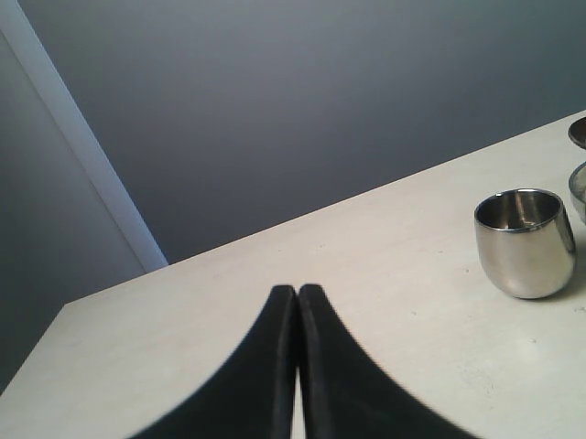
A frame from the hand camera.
Please, the length of the small steel cup?
(A) 0.055 metres
(B) 0.104 metres
(C) 0.029 metres
(B) 0.104 metres

distance camera the small steel cup
(A) 0.742 metres
(B) 0.372 metres
(B) 0.372 metres

